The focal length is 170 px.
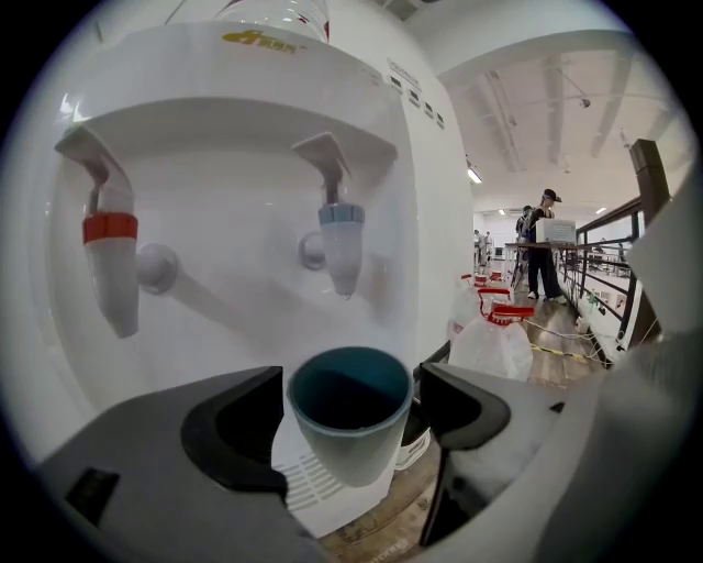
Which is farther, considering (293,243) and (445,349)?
(445,349)

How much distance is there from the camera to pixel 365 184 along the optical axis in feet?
0.415

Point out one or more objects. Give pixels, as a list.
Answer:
- white water dispenser (231,144)
- drip grille (312,484)
- red tap (111,264)
- person (539,258)
- teal cup (349,423)

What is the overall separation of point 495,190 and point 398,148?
7.059 m

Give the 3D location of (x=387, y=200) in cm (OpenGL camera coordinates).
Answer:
(3.0, 7.2, -13.6)

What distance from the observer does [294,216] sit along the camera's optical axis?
115 mm

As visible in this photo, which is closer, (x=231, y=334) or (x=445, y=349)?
(x=231, y=334)

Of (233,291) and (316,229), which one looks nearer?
(233,291)

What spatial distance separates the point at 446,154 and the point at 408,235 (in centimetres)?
107.2

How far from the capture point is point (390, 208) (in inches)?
5.44

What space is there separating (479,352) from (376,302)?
42.8 cm

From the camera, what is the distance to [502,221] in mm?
4553

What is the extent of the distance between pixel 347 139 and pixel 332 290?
0.401 ft

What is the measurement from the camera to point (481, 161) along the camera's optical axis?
3.619 metres

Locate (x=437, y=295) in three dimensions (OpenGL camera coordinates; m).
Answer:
(0.429, -0.066, -0.784)

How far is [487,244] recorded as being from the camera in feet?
16.971

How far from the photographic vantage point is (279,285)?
0.386 ft

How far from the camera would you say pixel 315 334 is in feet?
0.459
